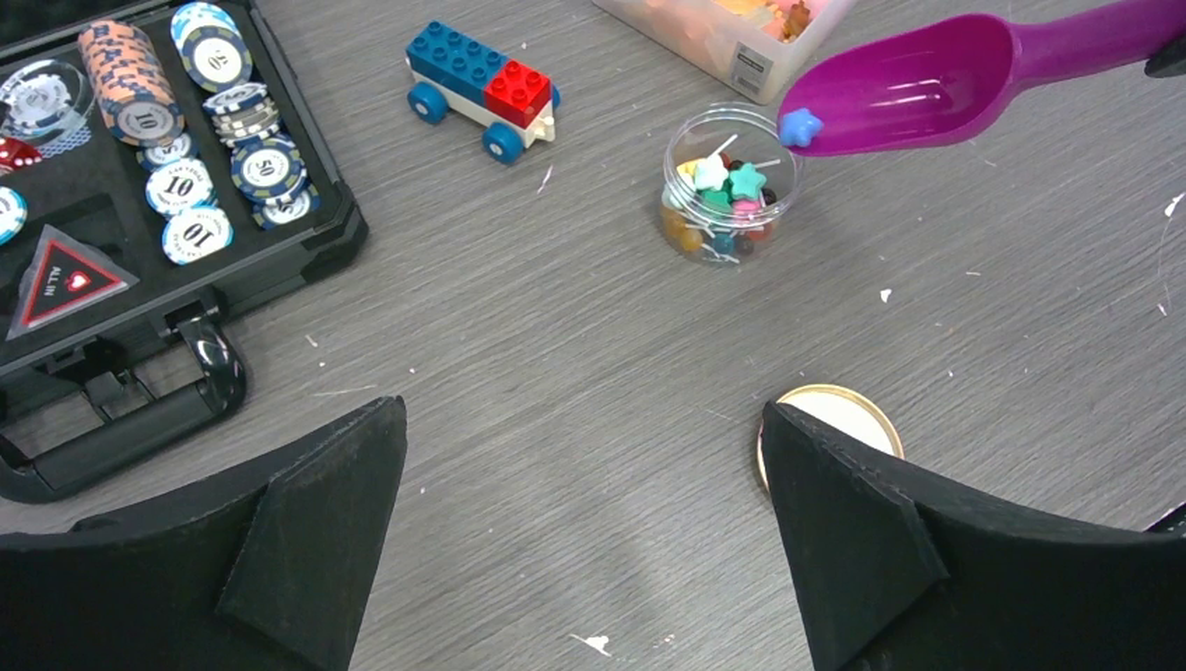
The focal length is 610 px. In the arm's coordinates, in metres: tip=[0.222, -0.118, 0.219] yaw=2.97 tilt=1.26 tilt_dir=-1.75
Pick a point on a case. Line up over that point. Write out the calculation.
Case: pixel (76, 357)
Spot straight below the gripper: (579, 511)
Error right in the picture: about -0.268 m
Error up in the picture: about 0.071 m
Picture right, in the arm's axes = (cos(yaw), sin(yaw)) = (cos(2.97), sin(2.97)) = (-0.985, 0.171)
Picture up, in the arm's axes = (-sin(yaw), cos(yaw)) = (-0.171, -0.985)
Move = error right * picture right + error up * picture up = -0.268 * (-0.985, 0.171) + 0.071 * (-0.171, -0.985) = (0.252, -0.116) m
Goal = tip + move = (0.222, -0.118) + (0.252, -0.116) = (0.474, -0.234) m
Distance to move = sqrt(0.252^2 + (-0.116)^2) = 0.277 m
Lined up before moving (within 0.02 m)? 0.277 >= 0.02, so no
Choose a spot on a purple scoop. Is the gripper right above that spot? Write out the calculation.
Purple scoop: pixel (916, 90)
Spot straight below the gripper: (579, 511)
Error right in the picture: about 0.170 m
Error up in the picture: about 0.195 m
Picture right, in the arm's axes = (cos(yaw), sin(yaw)) = (cos(2.97), sin(2.97)) = (-0.985, 0.171)
Picture up, in the arm's axes = (-sin(yaw), cos(yaw)) = (-0.171, -0.985)
Move = error right * picture right + error up * picture up = 0.170 * (-0.985, 0.171) + 0.195 * (-0.171, -0.985) = (-0.201, -0.163) m
Goal = tip + move = (0.222, -0.118) + (-0.201, -0.163) = (0.021, -0.281) m
Distance to move = sqrt((-0.201)^2 + (-0.163)^2) = 0.259 m
Lined up (within 0.02 m)? 0.259 >= 0.02, so no
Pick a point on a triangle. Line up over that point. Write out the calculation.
Triangle: pixel (76, 278)
Spot straight below the gripper: (579, 511)
Error right in the picture: about -0.279 m
Error up in the picture: about 0.115 m
Picture right, in the arm's axes = (cos(yaw), sin(yaw)) = (cos(2.97), sin(2.97)) = (-0.985, 0.171)
Picture up, in the arm's axes = (-sin(yaw), cos(yaw)) = (-0.171, -0.985)
Move = error right * picture right + error up * picture up = -0.279 * (-0.985, 0.171) + 0.115 * (-0.171, -0.985) = (0.255, -0.161) m
Goal = tip + move = (0.222, -0.118) + (0.255, -0.161) = (0.477, -0.279) m
Distance to move = sqrt(0.255^2 + (-0.161)^2) = 0.302 m
Lined up before moving (within 0.02 m)? 0.302 >= 0.02, so no
